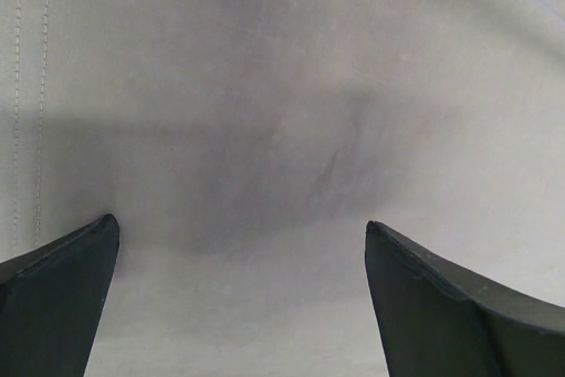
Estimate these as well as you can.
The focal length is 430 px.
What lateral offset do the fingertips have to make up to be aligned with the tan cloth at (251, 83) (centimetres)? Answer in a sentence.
To be in line with the tan cloth, the fingertips should slide 0.4 cm right.
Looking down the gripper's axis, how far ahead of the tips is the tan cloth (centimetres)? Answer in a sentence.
The approach depth from the fingertips to the tan cloth is about 3.6 cm.
